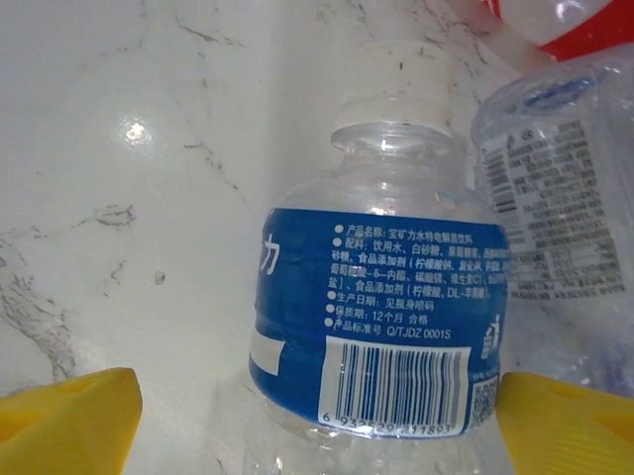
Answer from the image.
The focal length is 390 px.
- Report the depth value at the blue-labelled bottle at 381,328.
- That's 3.0 inches.
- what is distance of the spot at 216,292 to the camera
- Looks like 5.4 inches.
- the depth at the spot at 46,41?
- That's 5.3 inches.
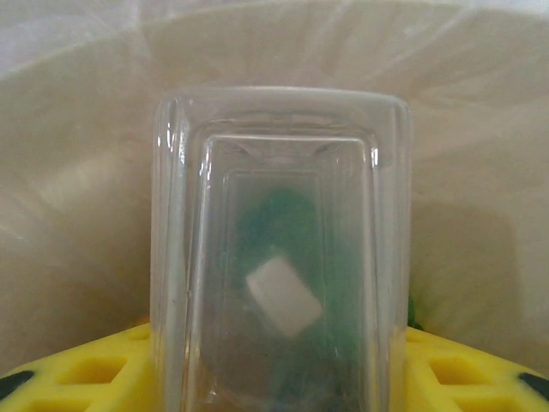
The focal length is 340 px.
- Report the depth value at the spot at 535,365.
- That's 4.7 inches.
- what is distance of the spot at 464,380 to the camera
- Looks like 2.7 inches.
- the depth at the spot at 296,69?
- That's 5.6 inches.
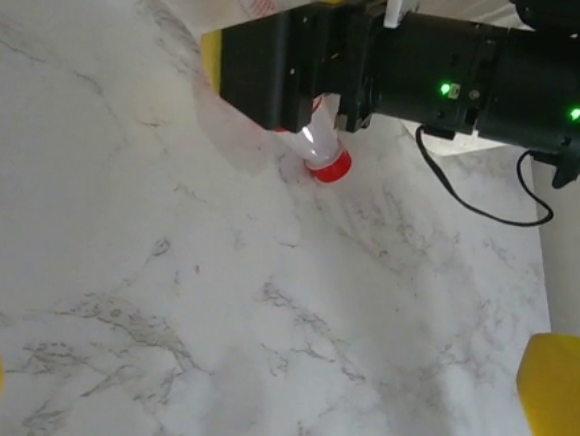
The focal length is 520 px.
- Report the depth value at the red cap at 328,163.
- That's 14.7 inches.
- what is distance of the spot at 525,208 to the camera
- Looks like 29.4 inches.
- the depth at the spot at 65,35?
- That's 10.1 inches.
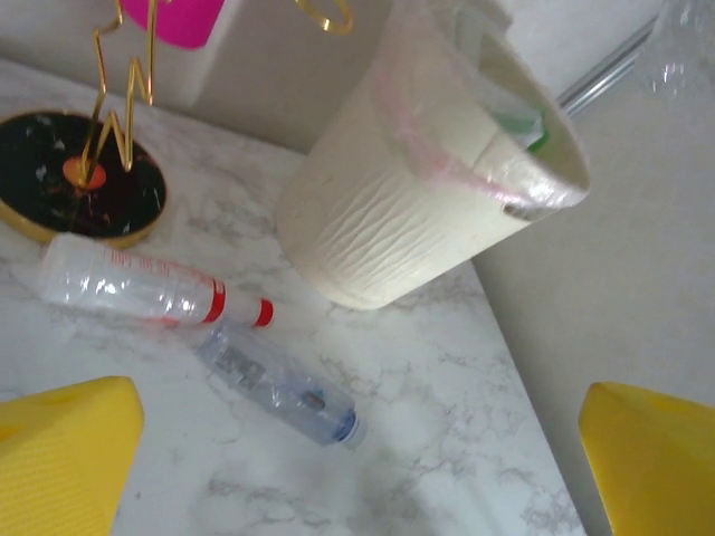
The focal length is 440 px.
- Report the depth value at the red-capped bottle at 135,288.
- That's 14.1 inches.
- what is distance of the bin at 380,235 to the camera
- Looks like 18.2 inches.
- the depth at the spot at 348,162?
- That's 17.8 inches.
